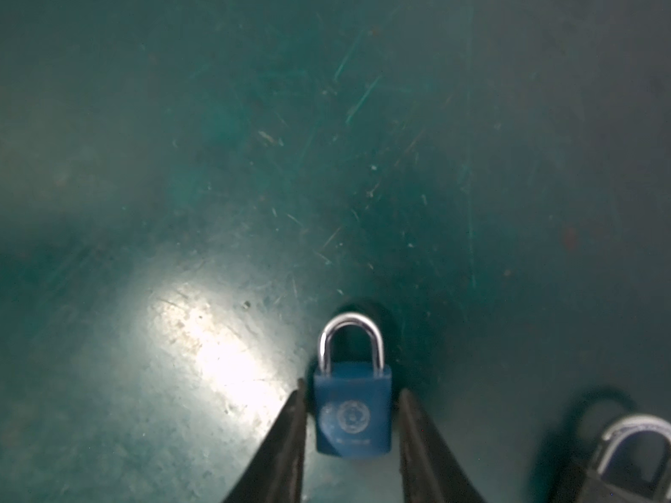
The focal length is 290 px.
depth at the dark padlock at pixel 619,478: 0.091 m
depth at the closed blue padlock at pixel 351,416: 0.092 m
depth at the spot at 544,101: 0.086 m
